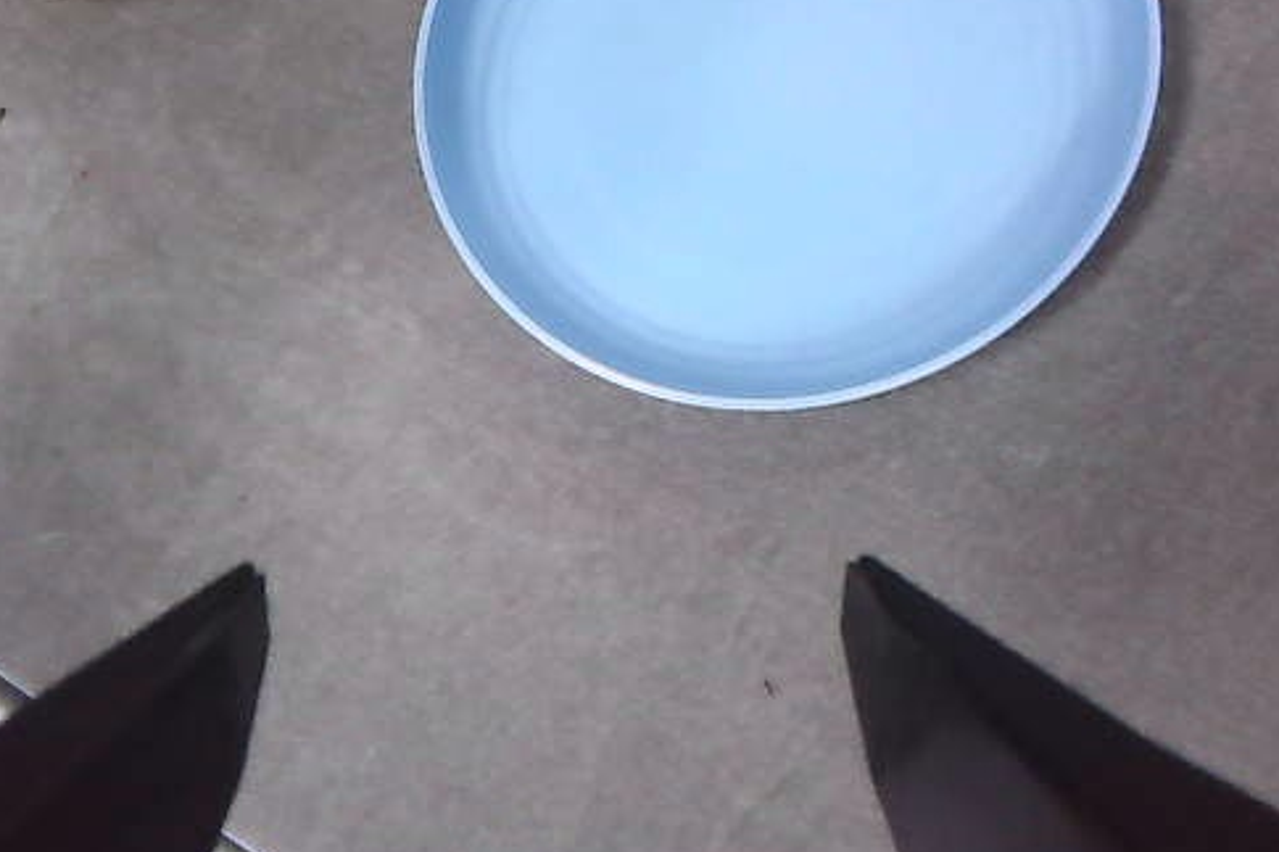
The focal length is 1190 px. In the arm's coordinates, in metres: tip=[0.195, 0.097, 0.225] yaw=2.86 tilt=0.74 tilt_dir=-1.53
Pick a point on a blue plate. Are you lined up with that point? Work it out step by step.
Blue plate: pixel (787, 56)
Where the gripper would land if lowered vertically: (771, 672)
Error right in the image ≈ 0.015 m
Error up in the image ≈ 0.172 m
Image right, in the arm's axes = (cos(yaw), sin(yaw)) = (cos(2.86), sin(2.86)) = (-0.961, 0.278)
Image up, in the arm's axes = (-sin(yaw), cos(yaw)) = (-0.278, -0.961)
Move = error right × image right + error up × image up = 0.015 × (-0.961, 0.278) + 0.172 × (-0.278, -0.961) = (-0.062, -0.161) m
Target = tip + move = (0.195, 0.097) + (-0.062, -0.161) = (0.133, -0.064) m
Distance to move = √((-0.062)² + (-0.161)²) = 0.173 m
Lined up (within 0.02 m)? 0.173 ≥ 0.02, so no
